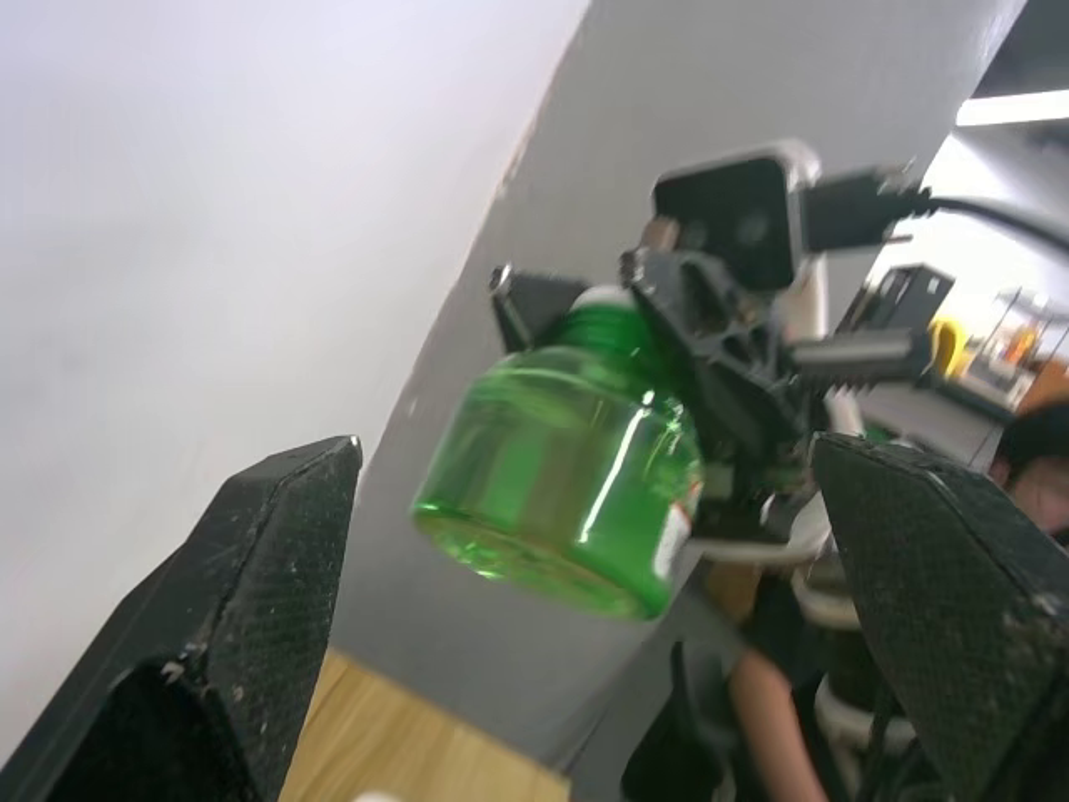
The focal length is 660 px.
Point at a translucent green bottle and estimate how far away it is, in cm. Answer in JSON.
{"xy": [562, 488], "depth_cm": 12.8}
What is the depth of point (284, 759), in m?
0.073
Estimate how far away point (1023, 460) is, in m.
0.911
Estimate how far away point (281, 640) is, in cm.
7.2
